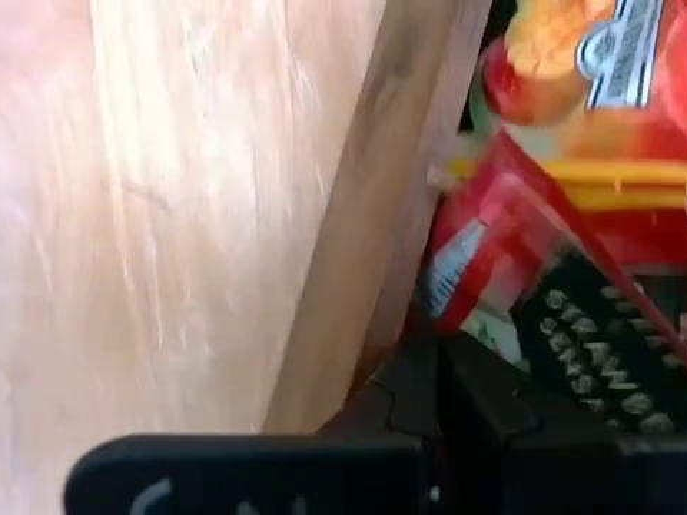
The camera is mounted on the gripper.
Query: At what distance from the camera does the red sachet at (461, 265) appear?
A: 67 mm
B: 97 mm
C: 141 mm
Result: B
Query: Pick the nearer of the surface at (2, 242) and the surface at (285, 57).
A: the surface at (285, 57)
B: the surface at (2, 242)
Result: B
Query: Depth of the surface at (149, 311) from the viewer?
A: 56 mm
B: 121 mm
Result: B
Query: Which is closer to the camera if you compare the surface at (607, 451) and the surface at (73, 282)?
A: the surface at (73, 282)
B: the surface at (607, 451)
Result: B
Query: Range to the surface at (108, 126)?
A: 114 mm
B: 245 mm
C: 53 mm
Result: A
